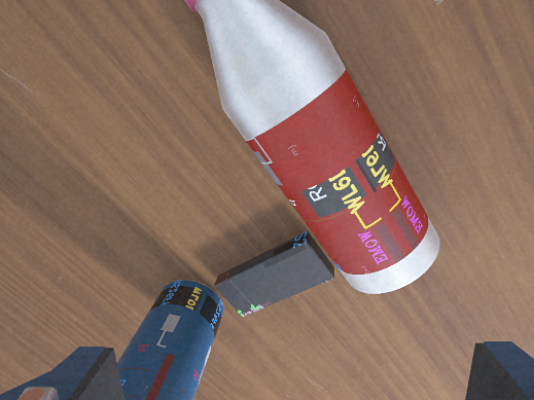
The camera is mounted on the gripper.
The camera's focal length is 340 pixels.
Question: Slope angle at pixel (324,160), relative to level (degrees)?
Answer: about 8 deg

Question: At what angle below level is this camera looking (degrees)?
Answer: about 61 deg

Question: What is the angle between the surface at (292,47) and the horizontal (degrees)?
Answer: about 43 deg

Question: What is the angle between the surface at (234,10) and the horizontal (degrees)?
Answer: about 27 deg

